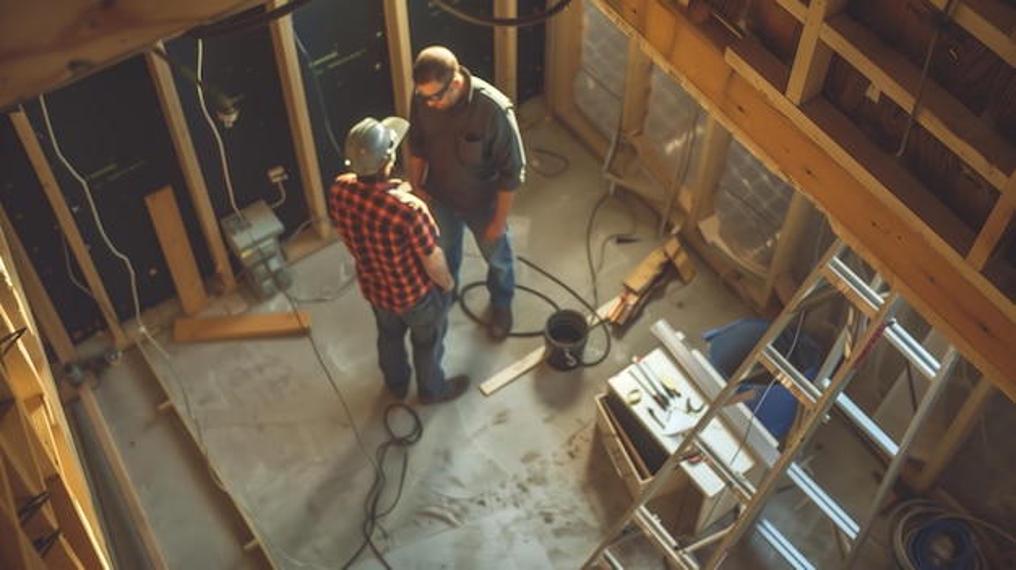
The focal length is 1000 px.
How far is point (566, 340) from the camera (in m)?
4.812
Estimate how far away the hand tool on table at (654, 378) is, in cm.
430.9
